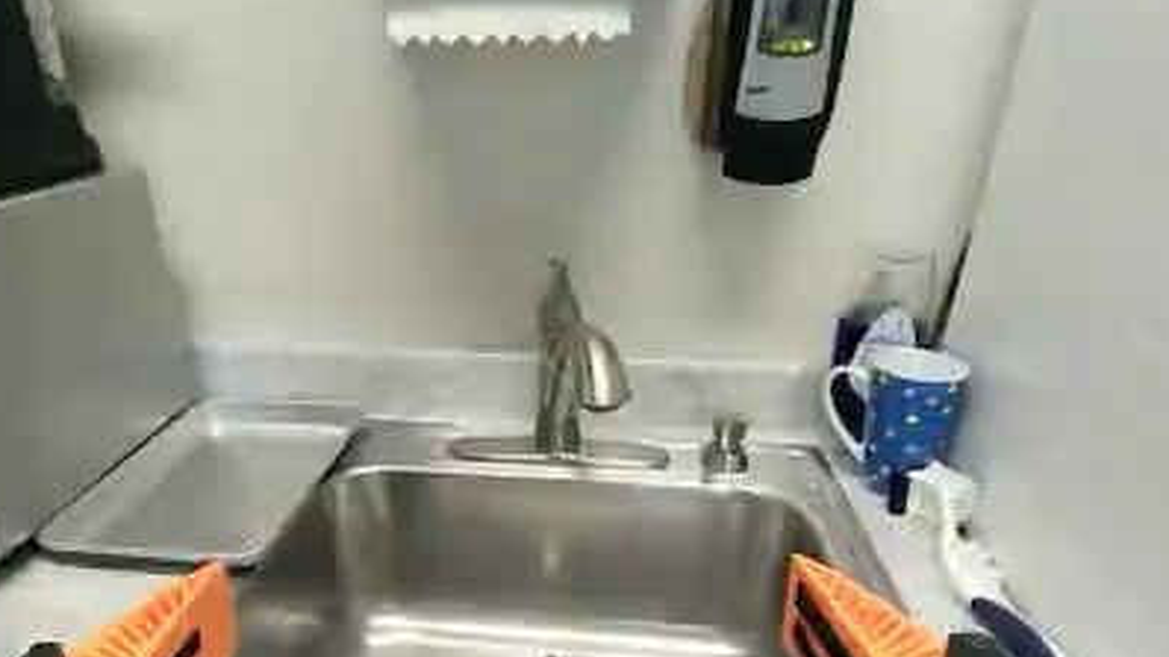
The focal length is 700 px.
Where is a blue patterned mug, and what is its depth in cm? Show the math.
Position in the image: (911, 390)
Edges: (876, 349), (934, 459)
Span in pixels = √((934 - 876)² + (459 - 349)²) = 124 px
Actual span ≈ 11.6 cm
Distance from the camera = focal length × actual span / span in pixels = 700 × 11.6 / 124 = 65.5 cm
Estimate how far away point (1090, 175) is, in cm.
51.5
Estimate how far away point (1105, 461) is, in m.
0.477
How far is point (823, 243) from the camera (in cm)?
75.3
